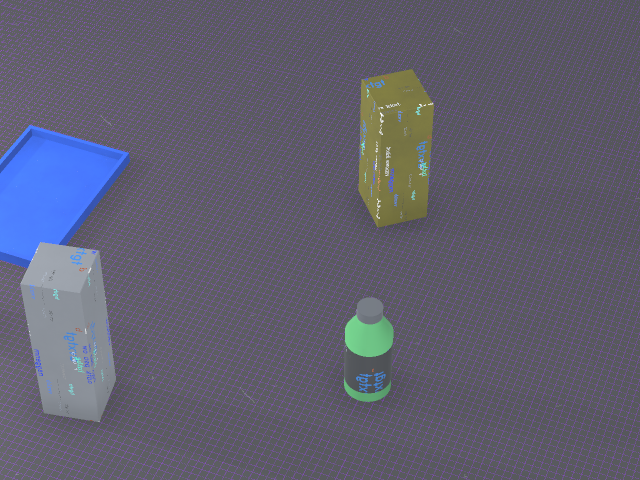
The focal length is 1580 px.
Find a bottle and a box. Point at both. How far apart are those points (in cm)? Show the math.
Bottle: pixel (368, 352), depth: about 179.8 cm
Box: pixel (69, 330), depth: about 173.1 cm
Difference in the image plane: about 33.1 cm
Depth difference = 179.8 - 173.1 = 6.7 cm
Total distance = sqrt(difference in the image plane^2 + depth difference^2) = sqrt(33.1^2 + 6.7^2) = 33.8 cm
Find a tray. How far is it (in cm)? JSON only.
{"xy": [51, 189], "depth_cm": 212.1}
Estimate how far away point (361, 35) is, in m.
2.38
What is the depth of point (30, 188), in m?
2.12
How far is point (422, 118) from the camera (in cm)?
196.6
